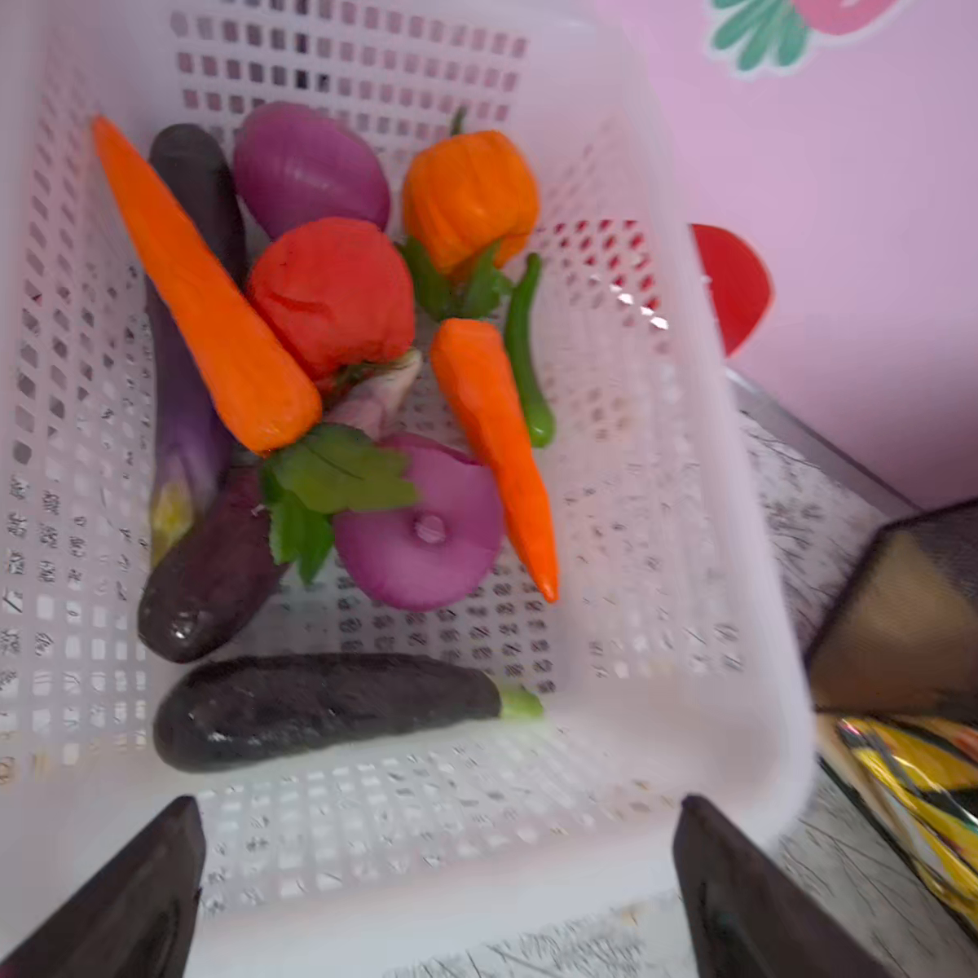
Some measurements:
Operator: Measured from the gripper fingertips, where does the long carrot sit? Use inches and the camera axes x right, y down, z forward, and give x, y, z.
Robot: -3.5, -5.2, 4.6
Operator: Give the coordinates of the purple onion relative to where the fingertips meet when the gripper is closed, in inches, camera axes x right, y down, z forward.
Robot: -0.3, -1.5, 4.9
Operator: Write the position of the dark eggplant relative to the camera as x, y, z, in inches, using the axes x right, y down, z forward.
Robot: -1.7, 2.7, 8.2
